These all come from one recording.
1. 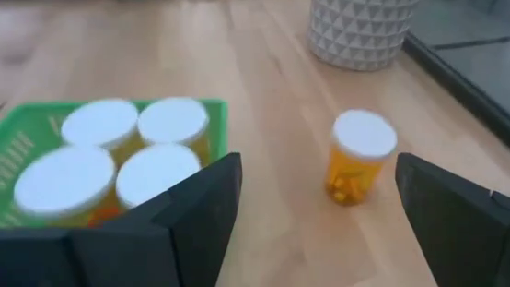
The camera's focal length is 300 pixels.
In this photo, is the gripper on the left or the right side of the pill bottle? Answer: left
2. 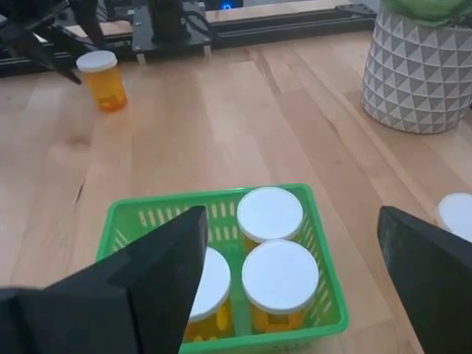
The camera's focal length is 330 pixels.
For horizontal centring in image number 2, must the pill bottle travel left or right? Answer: right
